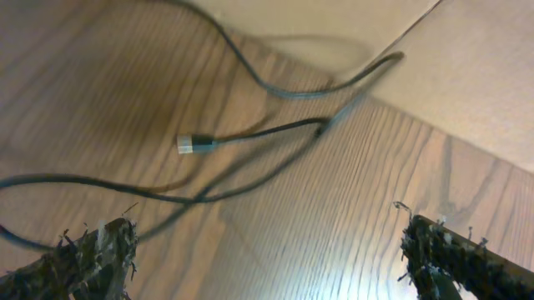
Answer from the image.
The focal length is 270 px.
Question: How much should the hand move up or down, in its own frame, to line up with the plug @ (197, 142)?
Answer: down by 0.030 m

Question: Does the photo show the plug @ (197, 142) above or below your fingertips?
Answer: above

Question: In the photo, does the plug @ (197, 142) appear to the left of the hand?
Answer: yes

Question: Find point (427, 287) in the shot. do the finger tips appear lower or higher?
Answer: higher

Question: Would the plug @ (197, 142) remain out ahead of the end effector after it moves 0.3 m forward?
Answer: no

